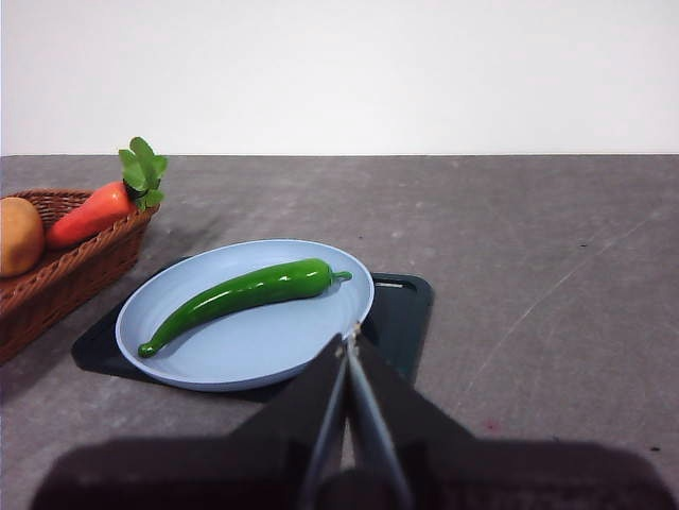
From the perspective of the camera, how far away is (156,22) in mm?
734

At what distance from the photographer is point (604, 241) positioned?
47.2 centimetres

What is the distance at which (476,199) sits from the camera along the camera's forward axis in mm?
586

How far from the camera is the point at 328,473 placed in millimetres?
95

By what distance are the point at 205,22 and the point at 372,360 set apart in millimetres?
746

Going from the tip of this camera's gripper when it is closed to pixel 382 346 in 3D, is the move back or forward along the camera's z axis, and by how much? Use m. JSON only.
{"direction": "forward", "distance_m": 0.233}

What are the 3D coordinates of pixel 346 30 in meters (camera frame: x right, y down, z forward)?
(-0.002, -0.319, 0.687)

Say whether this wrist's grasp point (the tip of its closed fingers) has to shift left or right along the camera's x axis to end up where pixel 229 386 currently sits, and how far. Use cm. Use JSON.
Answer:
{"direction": "left", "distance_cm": 7.7}

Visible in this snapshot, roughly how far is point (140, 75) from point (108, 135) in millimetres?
132

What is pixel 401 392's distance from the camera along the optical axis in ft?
0.311

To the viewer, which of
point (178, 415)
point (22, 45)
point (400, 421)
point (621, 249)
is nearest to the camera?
point (400, 421)

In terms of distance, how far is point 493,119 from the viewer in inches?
27.63

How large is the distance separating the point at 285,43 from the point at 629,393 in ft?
2.071

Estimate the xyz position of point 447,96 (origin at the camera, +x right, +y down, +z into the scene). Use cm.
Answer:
(14.5, -23.0, 70.0)

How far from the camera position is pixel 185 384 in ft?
1.022

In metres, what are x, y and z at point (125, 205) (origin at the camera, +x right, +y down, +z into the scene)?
(-0.213, -0.046, 0.460)

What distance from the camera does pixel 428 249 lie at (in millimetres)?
488

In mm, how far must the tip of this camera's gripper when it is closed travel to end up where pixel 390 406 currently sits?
34

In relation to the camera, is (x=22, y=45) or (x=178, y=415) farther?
(x=22, y=45)

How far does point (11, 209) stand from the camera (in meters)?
0.454

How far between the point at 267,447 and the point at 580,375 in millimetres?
317

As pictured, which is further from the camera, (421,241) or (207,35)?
(207,35)

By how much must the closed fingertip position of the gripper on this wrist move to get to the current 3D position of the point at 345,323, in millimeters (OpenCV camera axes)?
(-3, 25, 253)

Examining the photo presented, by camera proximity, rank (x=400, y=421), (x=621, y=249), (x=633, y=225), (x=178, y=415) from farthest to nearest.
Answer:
1. (x=633, y=225)
2. (x=621, y=249)
3. (x=178, y=415)
4. (x=400, y=421)

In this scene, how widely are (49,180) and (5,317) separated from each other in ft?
1.685

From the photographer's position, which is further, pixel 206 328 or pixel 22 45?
pixel 22 45

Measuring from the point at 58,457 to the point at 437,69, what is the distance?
24.78 inches
